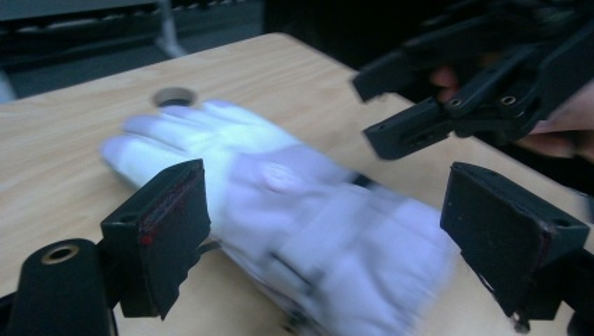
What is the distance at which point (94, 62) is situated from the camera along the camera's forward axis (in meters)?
1.448

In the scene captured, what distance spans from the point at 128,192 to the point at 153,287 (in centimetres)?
22.2

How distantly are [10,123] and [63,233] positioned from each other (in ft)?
0.520

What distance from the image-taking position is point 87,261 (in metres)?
0.059

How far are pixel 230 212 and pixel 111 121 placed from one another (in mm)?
219

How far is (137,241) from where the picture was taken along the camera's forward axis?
0.208 ft

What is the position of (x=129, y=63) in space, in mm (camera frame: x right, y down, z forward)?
(-821, -513, 1480)

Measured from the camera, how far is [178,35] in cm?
175.5

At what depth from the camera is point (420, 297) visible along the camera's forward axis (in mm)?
157

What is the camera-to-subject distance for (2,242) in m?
0.215

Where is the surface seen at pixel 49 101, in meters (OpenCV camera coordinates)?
(-0.269, -0.073, 0.328)

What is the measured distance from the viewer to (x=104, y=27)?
1702 mm

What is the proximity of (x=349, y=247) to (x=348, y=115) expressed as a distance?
0.245m

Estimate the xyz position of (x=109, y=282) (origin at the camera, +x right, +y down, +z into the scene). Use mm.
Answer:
(-39, 23, 62)

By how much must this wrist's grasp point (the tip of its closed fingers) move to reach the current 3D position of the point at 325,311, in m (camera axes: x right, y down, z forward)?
(0.005, 0.067, 0.045)

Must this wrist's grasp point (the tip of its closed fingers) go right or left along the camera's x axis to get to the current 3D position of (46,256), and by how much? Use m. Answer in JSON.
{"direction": "left", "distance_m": 0.060}

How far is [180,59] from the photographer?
1.404 feet

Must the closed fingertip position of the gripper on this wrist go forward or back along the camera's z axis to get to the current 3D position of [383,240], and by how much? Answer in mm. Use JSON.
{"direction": "forward", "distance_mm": 60}

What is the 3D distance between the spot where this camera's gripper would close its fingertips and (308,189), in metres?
0.085

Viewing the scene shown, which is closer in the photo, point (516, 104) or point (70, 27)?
point (516, 104)

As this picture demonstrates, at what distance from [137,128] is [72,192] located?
8.4cm

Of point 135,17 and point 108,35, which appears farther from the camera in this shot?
point 135,17

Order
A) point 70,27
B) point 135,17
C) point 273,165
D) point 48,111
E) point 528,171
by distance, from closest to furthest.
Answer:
1. point 273,165
2. point 48,111
3. point 528,171
4. point 70,27
5. point 135,17

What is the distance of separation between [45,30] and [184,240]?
2.109 metres

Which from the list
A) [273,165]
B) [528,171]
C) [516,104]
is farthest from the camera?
[528,171]

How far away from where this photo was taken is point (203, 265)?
223mm
